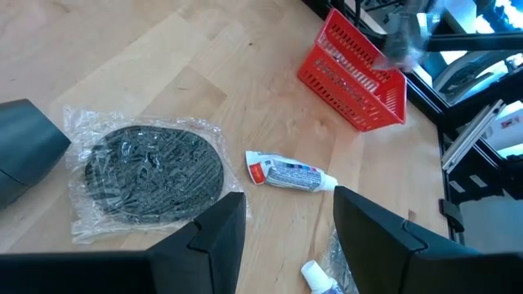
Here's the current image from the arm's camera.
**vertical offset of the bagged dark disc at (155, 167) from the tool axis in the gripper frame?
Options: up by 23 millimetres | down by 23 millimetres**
down by 23 millimetres

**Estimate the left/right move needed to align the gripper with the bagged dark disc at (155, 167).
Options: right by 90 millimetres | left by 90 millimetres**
left by 90 millimetres

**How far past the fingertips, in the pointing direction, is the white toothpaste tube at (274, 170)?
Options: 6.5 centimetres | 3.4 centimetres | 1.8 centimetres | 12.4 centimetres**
12.4 centimetres

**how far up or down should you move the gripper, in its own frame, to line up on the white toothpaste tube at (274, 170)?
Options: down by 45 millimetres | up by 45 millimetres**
down by 45 millimetres

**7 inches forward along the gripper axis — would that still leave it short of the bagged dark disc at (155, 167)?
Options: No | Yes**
No

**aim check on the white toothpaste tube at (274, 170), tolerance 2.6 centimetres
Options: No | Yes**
No

